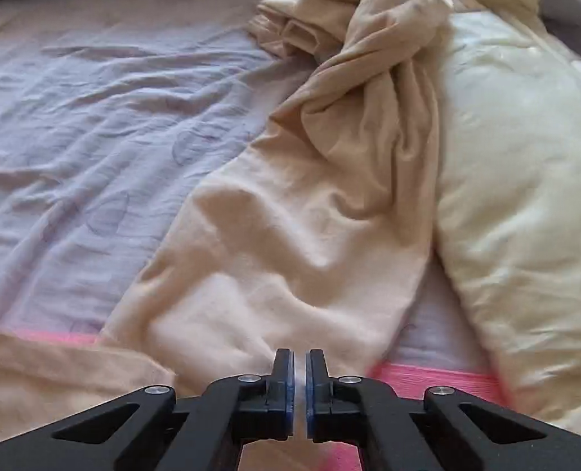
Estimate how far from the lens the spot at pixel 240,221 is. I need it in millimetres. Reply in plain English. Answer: The depth is 221 mm.
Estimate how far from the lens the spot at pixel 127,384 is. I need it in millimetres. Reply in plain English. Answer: The depth is 157 mm.
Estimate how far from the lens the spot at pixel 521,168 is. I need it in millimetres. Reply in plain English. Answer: The depth is 214 mm.
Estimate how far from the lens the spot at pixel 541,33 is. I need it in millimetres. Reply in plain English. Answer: The depth is 412 mm.
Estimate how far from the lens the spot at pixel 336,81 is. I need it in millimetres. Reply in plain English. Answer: The depth is 273 mm.
